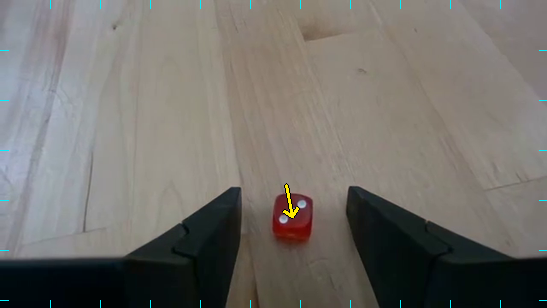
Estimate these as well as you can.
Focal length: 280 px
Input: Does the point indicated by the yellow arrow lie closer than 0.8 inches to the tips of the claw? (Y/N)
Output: Y
